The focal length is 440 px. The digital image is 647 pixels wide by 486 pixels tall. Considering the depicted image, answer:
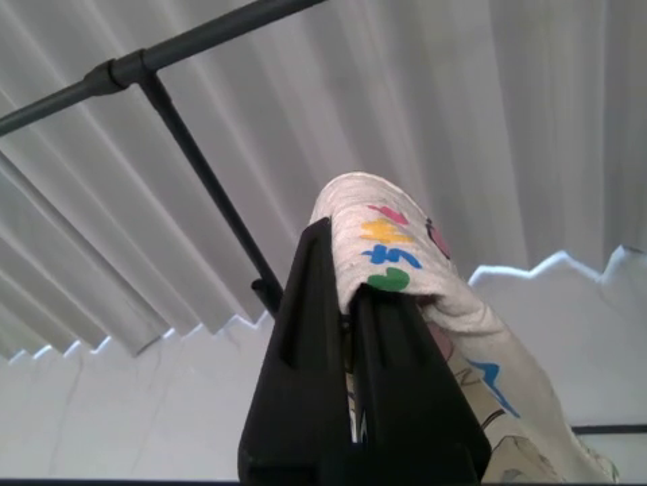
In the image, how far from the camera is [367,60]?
3.562 ft

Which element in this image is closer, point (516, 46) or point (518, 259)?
point (516, 46)

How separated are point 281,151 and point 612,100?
2.756 feet

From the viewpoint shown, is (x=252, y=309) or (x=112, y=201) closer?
(x=112, y=201)

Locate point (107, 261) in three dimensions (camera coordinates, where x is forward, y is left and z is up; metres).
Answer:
(1.592, 0.813, -0.070)

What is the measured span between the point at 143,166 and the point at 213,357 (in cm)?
80.5

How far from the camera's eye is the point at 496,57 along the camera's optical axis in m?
1.053

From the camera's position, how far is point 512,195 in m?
1.296

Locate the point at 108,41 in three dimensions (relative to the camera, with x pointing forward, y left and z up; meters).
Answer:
(1.082, 0.548, 0.514)

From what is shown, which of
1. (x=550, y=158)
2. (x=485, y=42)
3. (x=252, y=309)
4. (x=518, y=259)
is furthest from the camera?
(x=252, y=309)

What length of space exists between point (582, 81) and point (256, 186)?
35.47 inches

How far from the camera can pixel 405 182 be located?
50.96 inches

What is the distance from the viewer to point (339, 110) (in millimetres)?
1180

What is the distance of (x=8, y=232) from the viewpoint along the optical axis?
1551 millimetres

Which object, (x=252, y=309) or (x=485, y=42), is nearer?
(x=485, y=42)

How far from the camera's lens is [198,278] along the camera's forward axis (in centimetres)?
166.3

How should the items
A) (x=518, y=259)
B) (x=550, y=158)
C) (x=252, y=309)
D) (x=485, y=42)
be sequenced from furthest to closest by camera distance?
(x=252, y=309)
(x=518, y=259)
(x=550, y=158)
(x=485, y=42)

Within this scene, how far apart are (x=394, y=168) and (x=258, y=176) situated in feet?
1.344

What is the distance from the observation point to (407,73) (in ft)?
3.603

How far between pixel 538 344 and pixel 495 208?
16.40 inches

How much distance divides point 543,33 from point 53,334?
2230mm

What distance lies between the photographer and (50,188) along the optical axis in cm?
140.8

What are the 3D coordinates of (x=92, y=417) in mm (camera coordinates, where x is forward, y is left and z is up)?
(1724, 948, -717)
